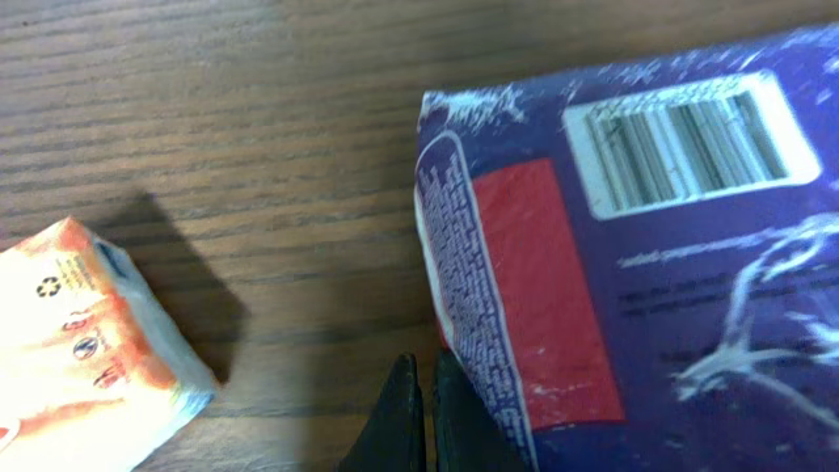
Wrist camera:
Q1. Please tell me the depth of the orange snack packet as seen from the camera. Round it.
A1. 3 in

